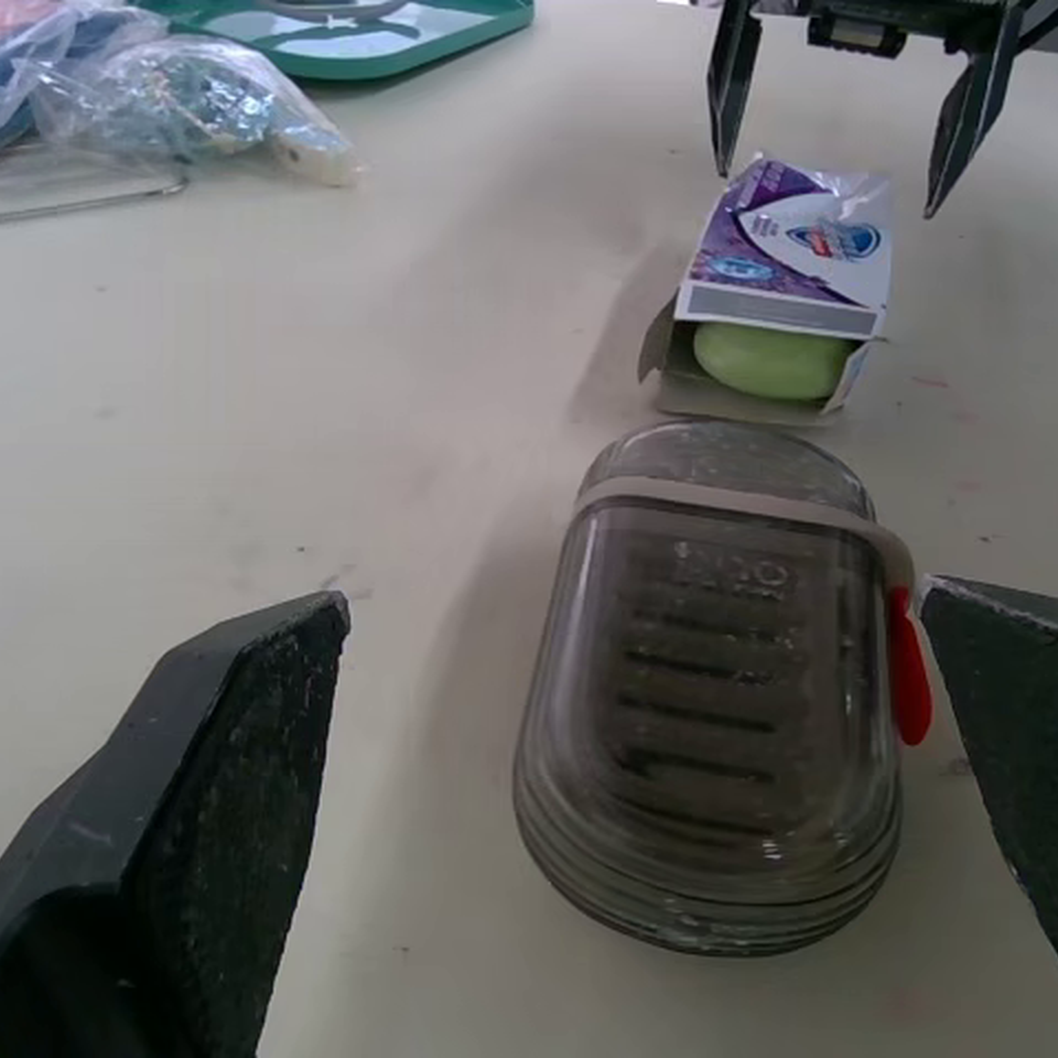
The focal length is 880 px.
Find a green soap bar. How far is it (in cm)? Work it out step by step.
Location: (779, 364)
Edges: (695, 353), (841, 373)
Apparent size = √((841 - 695)² + (373 - 353)²) = 147 px
True size ≈ 4.3 cm
Distance from the camera = focal length · true size / apparent size = 880 · 4.3 / 147 = 25.7 cm
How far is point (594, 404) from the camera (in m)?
0.267
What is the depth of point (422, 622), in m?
0.201
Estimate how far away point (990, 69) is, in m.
0.291
